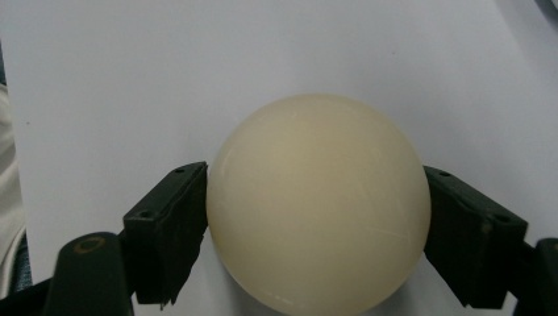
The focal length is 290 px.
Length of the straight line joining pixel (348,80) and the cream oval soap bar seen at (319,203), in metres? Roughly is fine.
around 0.07 m
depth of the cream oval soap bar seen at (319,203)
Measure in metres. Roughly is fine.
around 0.07 m
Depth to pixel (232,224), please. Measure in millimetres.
around 72 mm
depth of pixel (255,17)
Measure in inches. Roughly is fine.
around 5 in
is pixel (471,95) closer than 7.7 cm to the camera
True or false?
false
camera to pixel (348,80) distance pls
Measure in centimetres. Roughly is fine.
around 12 cm
